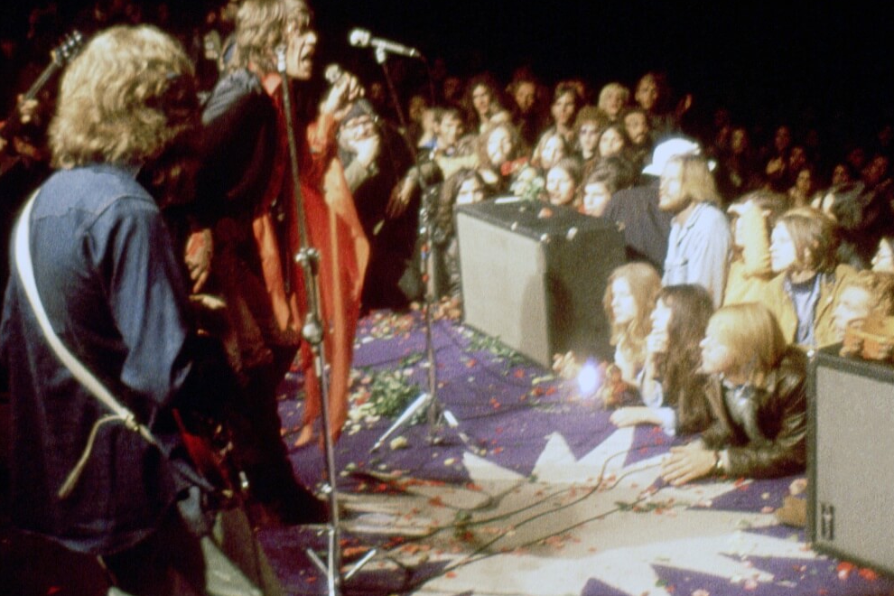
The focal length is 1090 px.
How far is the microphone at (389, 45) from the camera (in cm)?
393.0
